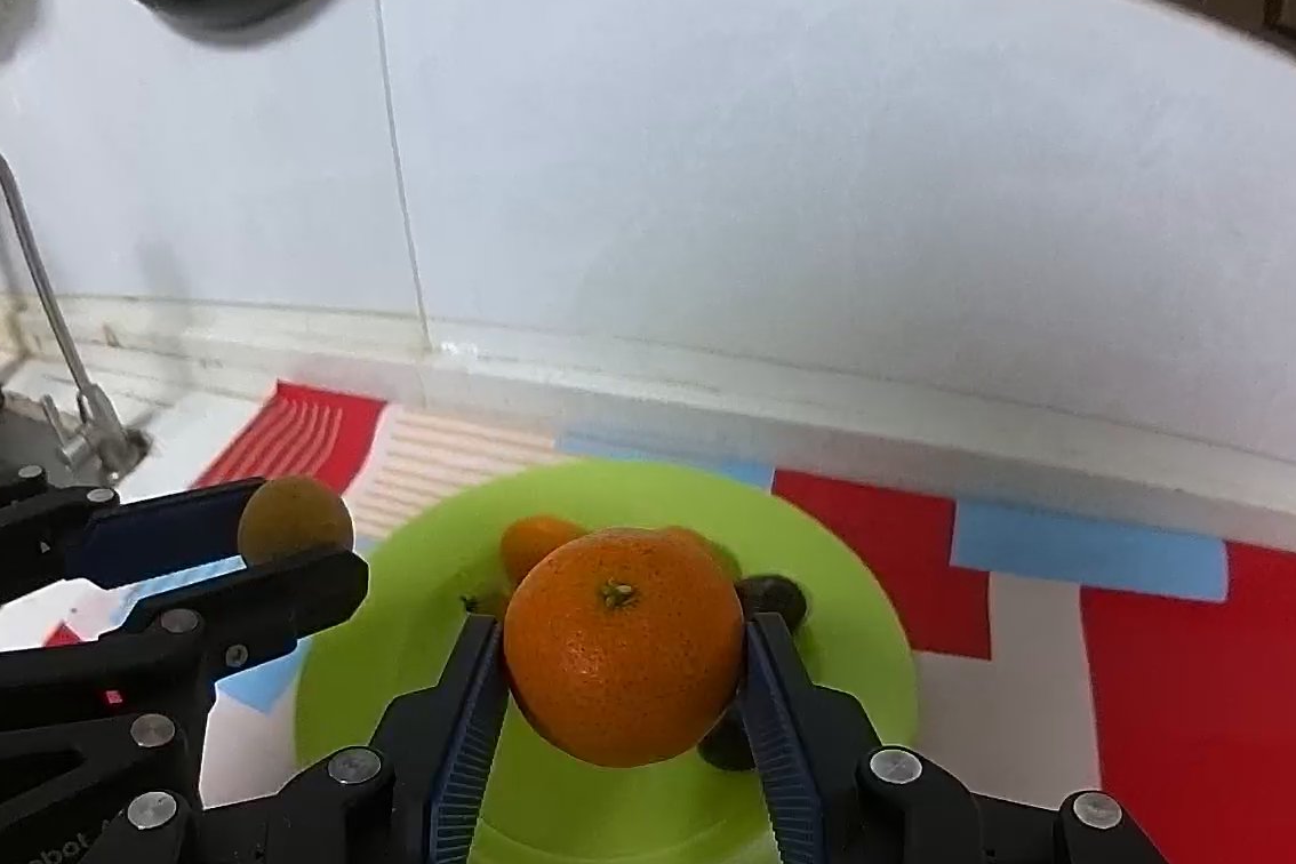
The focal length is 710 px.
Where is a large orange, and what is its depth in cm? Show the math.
Location: (622, 634)
Endpoints: (504, 648), (741, 648)
Apparent size = 741 − 504 = 237 px
True size ≈ 3.7 cm
Distance = focal length × true size ÷ apparent size = 710 × 3.7 ÷ 237 = 11.1 cm
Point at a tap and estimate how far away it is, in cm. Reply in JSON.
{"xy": [101, 428], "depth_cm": 35.9}
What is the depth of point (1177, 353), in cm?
23.6
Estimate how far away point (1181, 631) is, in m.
0.235
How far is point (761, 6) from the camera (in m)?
0.218
